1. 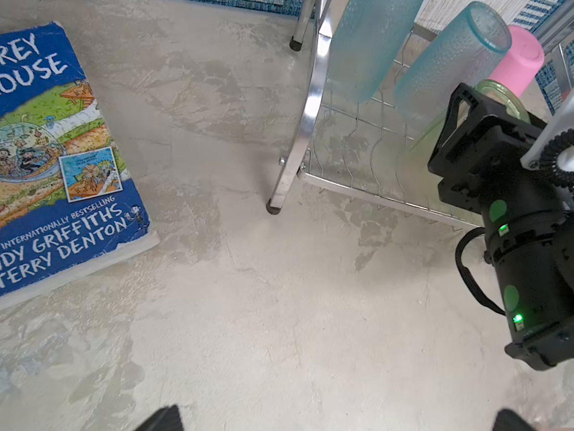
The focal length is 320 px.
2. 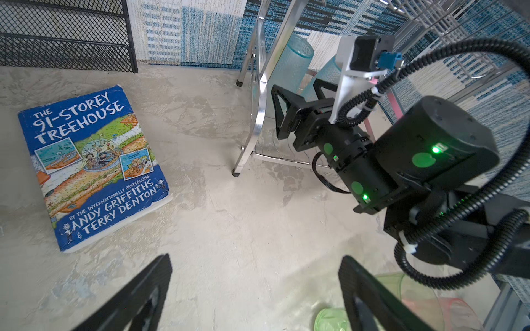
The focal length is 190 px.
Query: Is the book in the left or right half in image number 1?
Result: left
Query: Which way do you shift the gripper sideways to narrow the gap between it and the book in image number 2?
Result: left
